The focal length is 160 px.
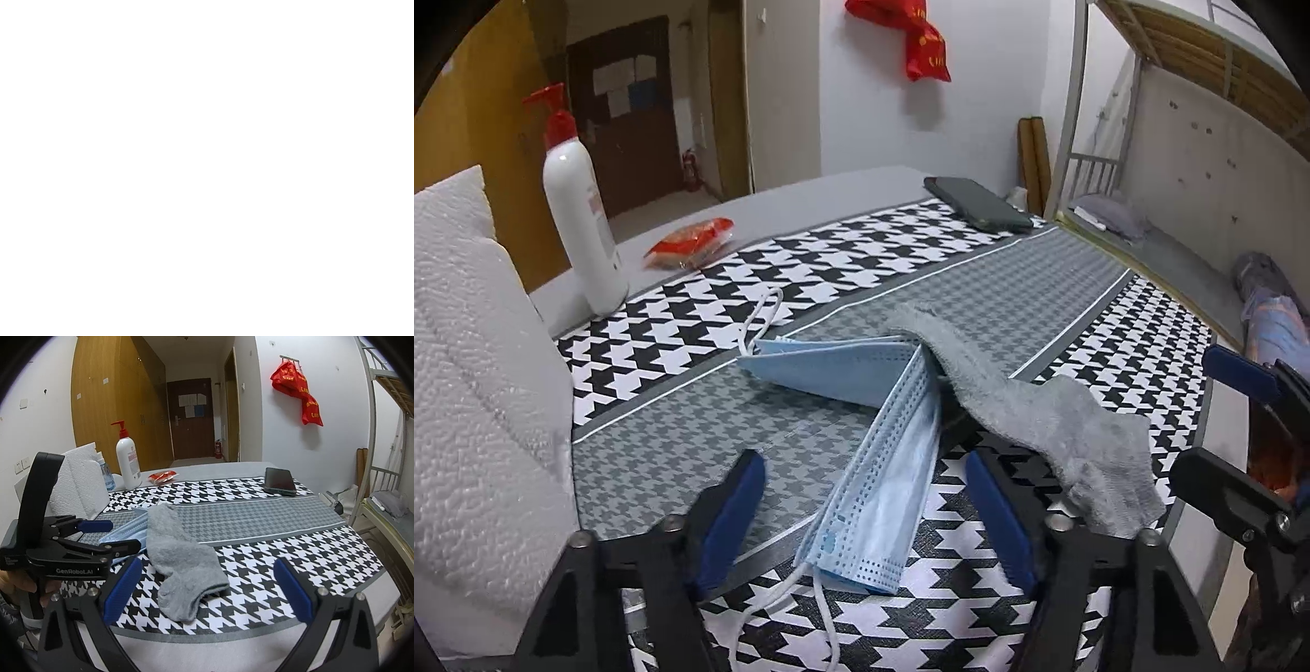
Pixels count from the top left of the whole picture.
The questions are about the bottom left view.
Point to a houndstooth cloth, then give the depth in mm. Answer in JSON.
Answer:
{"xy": [259, 517], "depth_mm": 260}

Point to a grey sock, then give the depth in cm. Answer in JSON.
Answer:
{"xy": [181, 558], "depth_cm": 16.8}

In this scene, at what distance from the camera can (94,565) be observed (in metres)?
0.100

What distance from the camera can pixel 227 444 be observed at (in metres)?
2.755

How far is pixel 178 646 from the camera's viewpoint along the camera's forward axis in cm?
10.1

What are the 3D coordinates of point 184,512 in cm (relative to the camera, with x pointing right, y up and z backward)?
(-4.3, -0.1, -28.9)

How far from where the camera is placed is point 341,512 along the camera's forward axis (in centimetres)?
108.9

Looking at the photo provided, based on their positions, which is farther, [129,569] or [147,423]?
[147,423]

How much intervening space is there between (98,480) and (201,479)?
0.267m

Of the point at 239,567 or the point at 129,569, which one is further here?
the point at 239,567

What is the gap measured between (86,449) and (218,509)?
0.311 meters

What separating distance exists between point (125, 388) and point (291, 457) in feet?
5.986

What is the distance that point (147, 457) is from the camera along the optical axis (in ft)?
6.535

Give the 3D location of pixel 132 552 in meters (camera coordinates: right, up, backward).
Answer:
(-0.087, -0.047, -0.165)

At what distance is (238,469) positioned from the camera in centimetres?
47.7

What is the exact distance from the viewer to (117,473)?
138.2 centimetres

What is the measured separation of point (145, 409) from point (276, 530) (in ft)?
7.624

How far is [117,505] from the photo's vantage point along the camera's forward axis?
1.106 ft

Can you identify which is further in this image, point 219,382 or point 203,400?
point 203,400
